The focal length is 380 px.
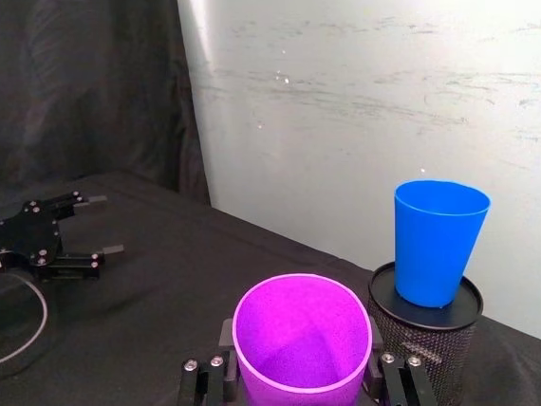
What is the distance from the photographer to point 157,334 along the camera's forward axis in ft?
1.293

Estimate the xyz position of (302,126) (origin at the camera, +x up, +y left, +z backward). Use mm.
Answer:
(173, -72, -852)

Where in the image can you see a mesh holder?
(424, 352)

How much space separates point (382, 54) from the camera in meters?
0.679

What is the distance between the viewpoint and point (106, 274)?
492 mm

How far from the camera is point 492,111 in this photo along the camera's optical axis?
59.6 centimetres

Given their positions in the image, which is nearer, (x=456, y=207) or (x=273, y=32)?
(x=456, y=207)

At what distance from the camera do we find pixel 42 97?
74.2cm

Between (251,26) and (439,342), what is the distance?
0.789m

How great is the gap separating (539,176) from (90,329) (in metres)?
0.670

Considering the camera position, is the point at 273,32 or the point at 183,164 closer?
the point at 273,32

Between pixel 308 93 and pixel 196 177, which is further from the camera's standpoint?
pixel 196 177

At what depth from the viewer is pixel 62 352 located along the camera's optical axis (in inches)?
14.66

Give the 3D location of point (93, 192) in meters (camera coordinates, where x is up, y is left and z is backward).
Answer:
(0.022, 0.360, -0.760)

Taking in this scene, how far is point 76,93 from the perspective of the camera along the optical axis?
2.542 ft

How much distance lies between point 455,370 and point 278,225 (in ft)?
2.470

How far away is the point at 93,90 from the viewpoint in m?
0.794

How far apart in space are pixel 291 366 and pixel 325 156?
27.67 inches
